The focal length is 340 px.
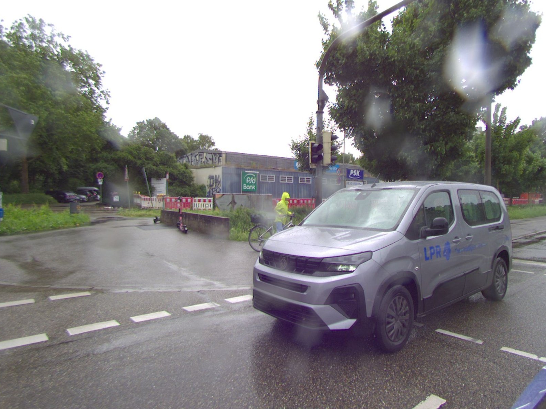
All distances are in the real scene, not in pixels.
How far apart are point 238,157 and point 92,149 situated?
48.8ft

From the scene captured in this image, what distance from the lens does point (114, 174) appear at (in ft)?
106

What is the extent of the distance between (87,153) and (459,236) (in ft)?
116

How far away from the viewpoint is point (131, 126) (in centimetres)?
6418

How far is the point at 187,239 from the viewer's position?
1078 cm

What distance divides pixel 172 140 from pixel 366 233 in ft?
214

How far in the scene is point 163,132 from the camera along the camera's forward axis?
61.8 m

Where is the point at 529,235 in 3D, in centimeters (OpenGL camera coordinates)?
(1083, -125, -1404)

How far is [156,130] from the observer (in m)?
62.0

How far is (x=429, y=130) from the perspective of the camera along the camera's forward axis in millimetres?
13984

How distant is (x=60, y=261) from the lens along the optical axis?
782cm

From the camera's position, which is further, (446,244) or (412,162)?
(412,162)

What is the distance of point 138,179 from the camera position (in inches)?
1314

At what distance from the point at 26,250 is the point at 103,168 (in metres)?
25.1

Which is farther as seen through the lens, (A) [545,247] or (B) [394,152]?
(B) [394,152]

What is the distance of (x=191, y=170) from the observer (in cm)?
3737

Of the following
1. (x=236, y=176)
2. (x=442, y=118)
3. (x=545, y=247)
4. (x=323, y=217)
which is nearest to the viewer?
(x=323, y=217)

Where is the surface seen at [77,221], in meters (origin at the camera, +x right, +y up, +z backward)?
(-8.14, -0.66, -14.37)

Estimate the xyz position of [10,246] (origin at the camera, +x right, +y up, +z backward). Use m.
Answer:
(-7.05, -1.08, -9.29)

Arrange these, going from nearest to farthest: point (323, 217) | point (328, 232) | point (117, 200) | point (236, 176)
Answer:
point (328, 232) → point (323, 217) → point (117, 200) → point (236, 176)

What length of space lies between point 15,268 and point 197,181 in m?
33.2

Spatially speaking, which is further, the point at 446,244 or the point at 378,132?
the point at 378,132

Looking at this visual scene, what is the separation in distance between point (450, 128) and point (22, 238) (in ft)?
52.7
